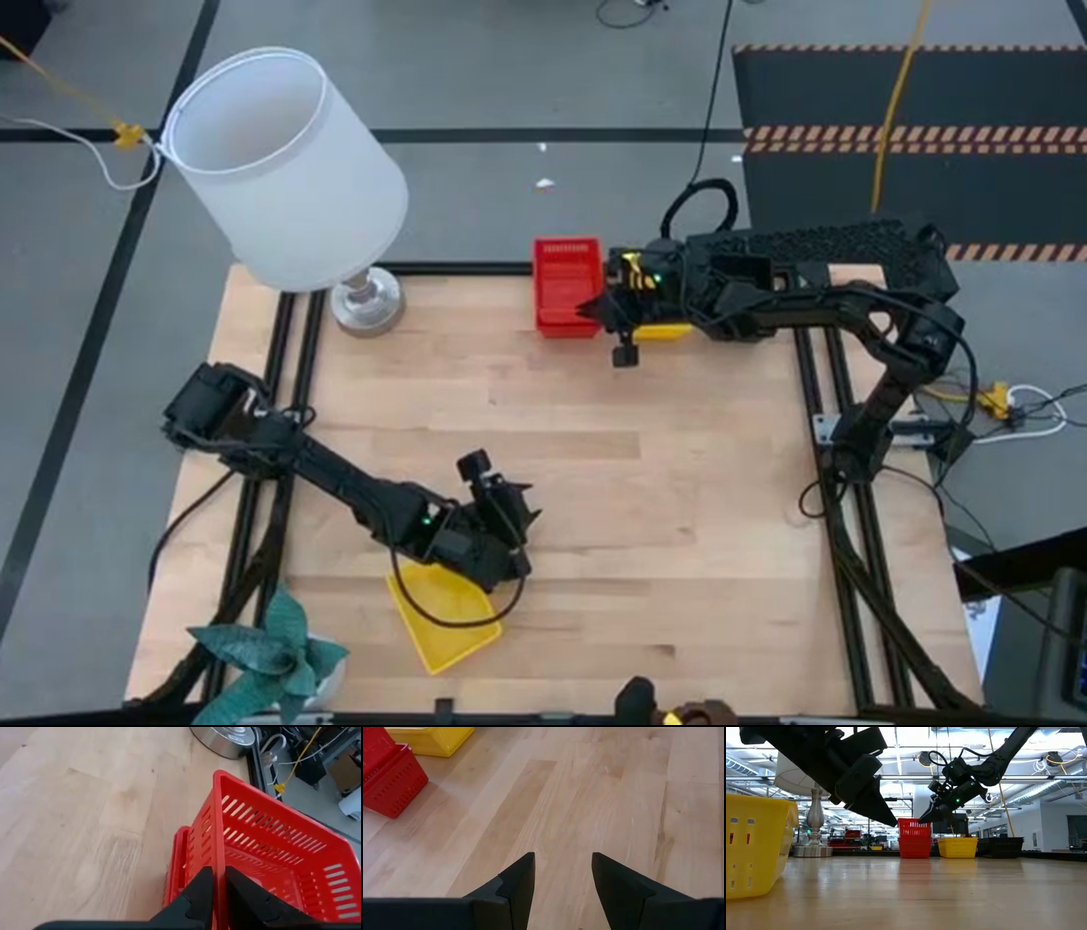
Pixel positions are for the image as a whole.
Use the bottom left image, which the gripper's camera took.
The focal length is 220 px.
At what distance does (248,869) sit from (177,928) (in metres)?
0.18

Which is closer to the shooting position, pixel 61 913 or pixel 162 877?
pixel 61 913

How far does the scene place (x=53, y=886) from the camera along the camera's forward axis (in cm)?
18.0

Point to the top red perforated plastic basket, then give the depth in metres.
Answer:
(285, 860), 0.219 metres

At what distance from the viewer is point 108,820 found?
0.764 ft

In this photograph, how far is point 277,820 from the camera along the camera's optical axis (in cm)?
18.4

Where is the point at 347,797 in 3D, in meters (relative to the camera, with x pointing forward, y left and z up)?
(2.638, -2.060, 0.382)

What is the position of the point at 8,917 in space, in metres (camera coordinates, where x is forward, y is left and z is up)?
(0.158, 0.118, -0.061)

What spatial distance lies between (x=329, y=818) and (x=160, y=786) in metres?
2.66

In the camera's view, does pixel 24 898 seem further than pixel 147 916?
No

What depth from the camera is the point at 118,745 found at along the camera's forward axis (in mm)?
301

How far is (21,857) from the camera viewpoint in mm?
182

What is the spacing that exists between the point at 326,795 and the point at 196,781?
116.91 inches

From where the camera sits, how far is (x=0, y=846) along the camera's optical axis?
181mm

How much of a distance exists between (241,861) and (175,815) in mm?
104

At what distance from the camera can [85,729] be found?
0.962 feet

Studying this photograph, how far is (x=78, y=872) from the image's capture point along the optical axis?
0.634 ft

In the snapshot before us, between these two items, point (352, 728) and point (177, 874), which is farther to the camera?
point (352, 728)
